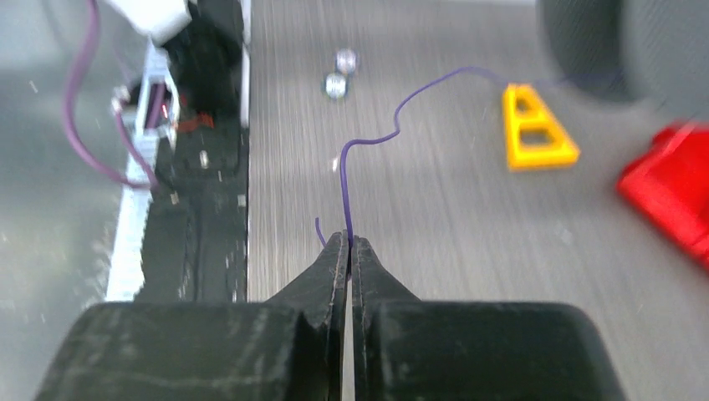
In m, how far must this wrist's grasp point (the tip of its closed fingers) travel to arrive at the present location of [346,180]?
0.28

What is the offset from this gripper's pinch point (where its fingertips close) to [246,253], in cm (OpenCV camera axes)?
(-11.2, 3.7, 22.7)

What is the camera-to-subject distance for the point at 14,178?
37.3 cm

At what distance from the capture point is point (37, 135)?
39.7 centimetres

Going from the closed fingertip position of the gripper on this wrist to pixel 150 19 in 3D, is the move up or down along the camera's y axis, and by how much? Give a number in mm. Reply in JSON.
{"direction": "up", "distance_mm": 170}

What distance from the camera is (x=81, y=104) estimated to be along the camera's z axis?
1.381 feet

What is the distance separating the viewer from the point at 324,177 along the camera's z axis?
42.7 centimetres

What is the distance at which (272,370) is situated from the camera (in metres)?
0.03

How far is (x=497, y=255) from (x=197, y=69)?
0.37 m

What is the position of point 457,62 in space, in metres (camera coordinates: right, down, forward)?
(0.151, -0.209, 0.538)

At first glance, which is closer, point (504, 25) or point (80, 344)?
point (80, 344)

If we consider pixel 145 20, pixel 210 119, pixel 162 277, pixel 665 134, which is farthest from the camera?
pixel 665 134

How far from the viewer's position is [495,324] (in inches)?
1.30

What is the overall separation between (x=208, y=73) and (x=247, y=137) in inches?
3.75

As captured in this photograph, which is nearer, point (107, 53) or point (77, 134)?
point (77, 134)

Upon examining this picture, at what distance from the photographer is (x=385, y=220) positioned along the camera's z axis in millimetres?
414

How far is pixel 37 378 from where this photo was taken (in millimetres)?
305

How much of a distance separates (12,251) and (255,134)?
26.3cm

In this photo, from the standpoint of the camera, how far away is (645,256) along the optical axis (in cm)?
44.1

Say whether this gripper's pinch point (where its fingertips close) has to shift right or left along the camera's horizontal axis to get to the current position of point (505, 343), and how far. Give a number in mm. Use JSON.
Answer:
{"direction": "right", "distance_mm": 16}

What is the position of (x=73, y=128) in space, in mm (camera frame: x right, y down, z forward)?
(-318, -83, 402)

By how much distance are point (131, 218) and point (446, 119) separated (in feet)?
1.30

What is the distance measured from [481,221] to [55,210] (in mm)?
460

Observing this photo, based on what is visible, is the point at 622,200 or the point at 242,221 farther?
the point at 622,200

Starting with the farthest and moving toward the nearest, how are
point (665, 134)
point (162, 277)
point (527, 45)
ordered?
point (527, 45) → point (665, 134) → point (162, 277)

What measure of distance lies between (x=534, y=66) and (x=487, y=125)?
6.18 inches

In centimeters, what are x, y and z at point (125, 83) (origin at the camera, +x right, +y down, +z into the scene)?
(-28.5, -14.6, 44.2)
